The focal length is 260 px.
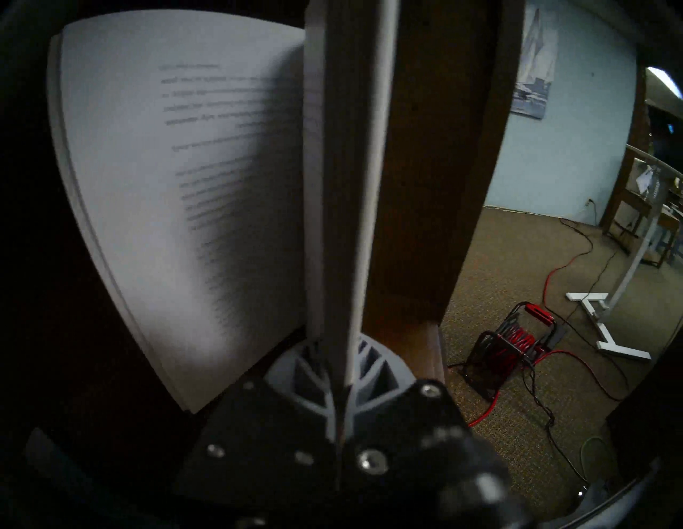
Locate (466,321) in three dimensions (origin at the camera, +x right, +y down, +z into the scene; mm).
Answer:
(671, 300, 1339)

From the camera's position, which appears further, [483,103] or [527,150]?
[527,150]

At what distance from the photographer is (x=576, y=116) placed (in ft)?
6.803

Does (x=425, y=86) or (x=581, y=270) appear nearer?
(x=425, y=86)

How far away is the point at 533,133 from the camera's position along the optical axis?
7.510ft

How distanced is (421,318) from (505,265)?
1909 mm

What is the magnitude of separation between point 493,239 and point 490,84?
2.316m

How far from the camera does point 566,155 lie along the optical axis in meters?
2.324

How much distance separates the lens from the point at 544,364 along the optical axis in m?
1.107

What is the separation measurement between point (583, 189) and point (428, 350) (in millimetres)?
3603

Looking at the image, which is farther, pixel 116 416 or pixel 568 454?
pixel 568 454

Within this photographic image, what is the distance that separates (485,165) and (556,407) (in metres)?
1.292

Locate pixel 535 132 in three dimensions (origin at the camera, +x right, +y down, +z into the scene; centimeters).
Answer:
(197.4, -135.7, 228.2)

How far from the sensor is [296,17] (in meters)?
0.168

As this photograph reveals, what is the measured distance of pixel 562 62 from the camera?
5.960ft

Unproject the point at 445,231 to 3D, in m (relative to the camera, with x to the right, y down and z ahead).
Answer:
(0.099, -0.032, 0.240)

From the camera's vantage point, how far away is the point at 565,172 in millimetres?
2422

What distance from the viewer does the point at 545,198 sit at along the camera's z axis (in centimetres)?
262.3

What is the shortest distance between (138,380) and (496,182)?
10.622ft

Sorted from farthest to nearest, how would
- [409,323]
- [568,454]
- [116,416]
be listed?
[568,454]
[409,323]
[116,416]

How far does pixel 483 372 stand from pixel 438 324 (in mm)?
970

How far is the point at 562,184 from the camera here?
8.181 feet

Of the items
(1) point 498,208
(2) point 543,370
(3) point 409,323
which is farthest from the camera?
(1) point 498,208
